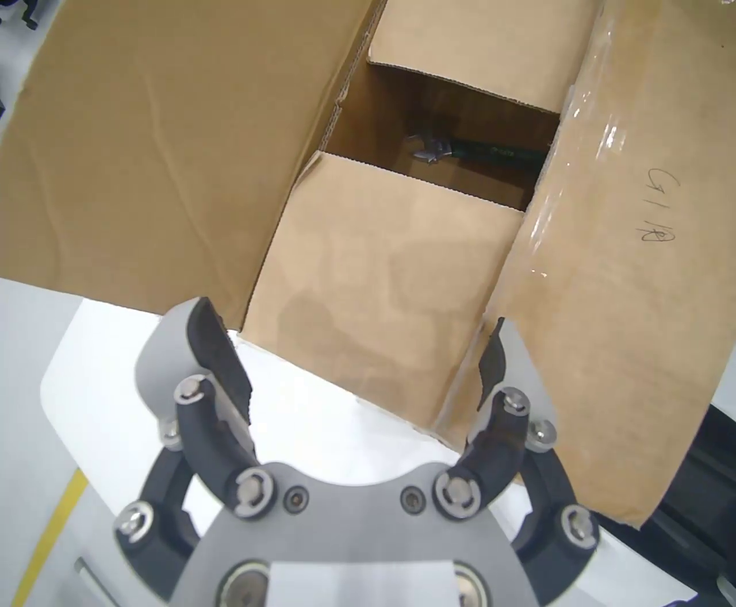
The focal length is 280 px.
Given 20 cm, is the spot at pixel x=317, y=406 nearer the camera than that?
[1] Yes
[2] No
[2]
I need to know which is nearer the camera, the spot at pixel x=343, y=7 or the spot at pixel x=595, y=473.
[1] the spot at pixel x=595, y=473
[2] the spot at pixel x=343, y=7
[1]
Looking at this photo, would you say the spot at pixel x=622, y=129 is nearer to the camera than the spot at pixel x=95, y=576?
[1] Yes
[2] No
[1]
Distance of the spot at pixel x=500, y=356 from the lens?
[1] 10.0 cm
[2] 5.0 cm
[1]
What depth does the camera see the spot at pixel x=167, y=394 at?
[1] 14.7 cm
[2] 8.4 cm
[2]
